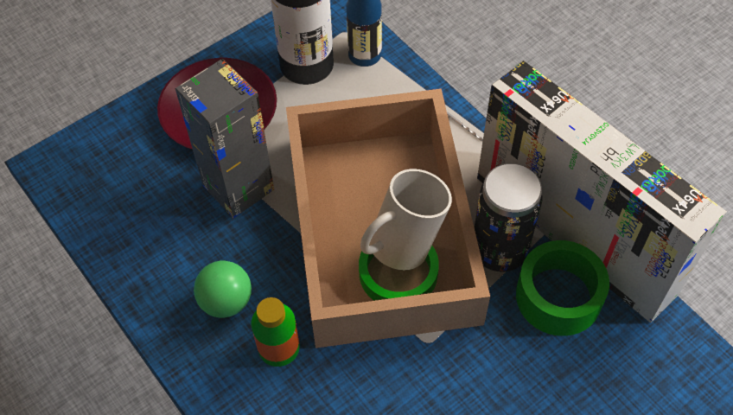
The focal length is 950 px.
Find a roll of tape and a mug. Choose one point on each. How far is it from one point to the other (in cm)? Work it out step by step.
Roll of tape: at (573, 264), depth ~ 113.8 cm
Mug: at (405, 228), depth ~ 105.8 cm
Difference in the image plane ~ 20.9 cm
Depth difference = 113.8 - 105.8 = 8.0 cm
Straight-line distance = sqrt(difference in the image plane**2 + depth difference**2) = sqrt(20.9**2 + 8.0**2) = 22.4 cm
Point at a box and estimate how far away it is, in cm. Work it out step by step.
Location: (600, 188)
Opposite edges: (487, 117), (692, 270)
Size in pixels = sqrt((692 - 487)**2 + (270 - 117)**2) = 256 px
True size ~ 28.9 cm
Distance = focal length * true size / size in pixels = 950 * 28.9 / 256 = 107.2 cm
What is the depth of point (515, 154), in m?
1.120
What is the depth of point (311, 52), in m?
1.263
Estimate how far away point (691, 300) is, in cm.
199.9
